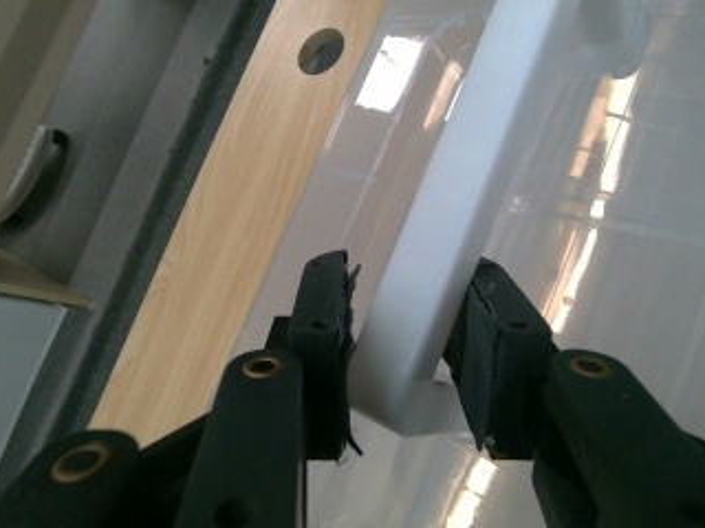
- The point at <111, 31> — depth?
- I'd estimate 1.74 metres.
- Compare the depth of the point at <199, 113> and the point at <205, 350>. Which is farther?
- The point at <199, 113> is more distant.
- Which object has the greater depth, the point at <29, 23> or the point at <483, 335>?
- I'd go with the point at <29, 23>.
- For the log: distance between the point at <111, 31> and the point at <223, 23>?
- Somewhere around 0.57 metres.
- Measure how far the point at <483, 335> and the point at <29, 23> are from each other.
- About 1.44 metres.
